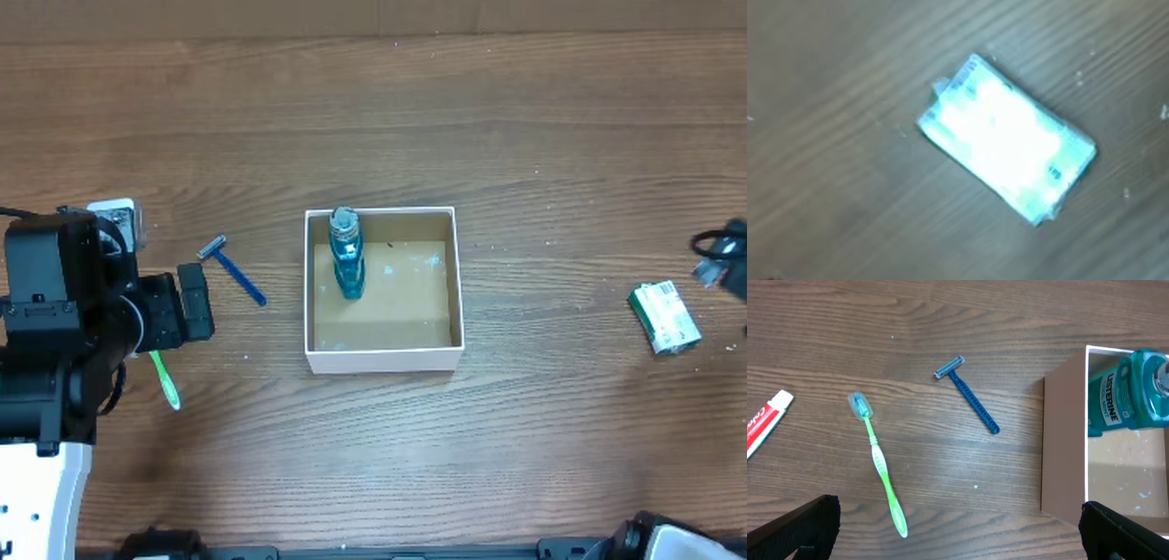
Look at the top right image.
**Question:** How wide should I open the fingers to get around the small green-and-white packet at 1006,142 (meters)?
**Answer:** ~0.051 m.

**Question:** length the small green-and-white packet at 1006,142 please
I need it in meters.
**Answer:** ~0.102 m.

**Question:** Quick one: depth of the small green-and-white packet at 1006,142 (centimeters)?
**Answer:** ~26.6 cm.

